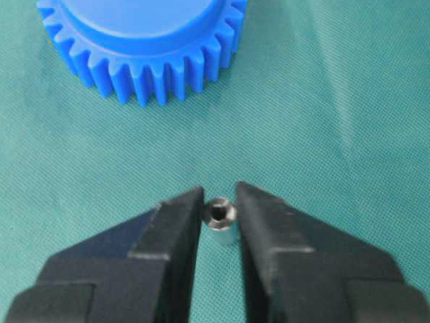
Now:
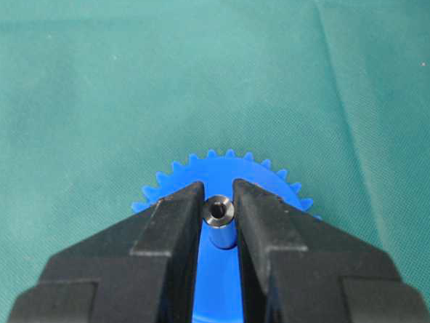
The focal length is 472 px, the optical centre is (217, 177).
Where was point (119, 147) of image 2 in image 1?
out of view
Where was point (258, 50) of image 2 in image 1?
out of view
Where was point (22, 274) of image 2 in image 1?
out of view
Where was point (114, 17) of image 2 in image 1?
out of view
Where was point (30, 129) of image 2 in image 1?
out of view
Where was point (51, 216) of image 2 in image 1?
out of view
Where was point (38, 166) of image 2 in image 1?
out of view
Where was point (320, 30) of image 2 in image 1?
out of view
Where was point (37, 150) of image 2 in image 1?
out of view
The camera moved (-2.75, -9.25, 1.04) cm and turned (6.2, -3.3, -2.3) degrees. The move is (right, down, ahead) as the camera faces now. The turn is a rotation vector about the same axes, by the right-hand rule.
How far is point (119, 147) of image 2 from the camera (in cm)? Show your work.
Match in image 1: out of view, so can't triangulate
Estimated depth ≈ 21.5 cm
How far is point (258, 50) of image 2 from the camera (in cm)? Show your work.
Match in image 1: out of view, so can't triangulate
Estimated depth ≈ 23.0 cm
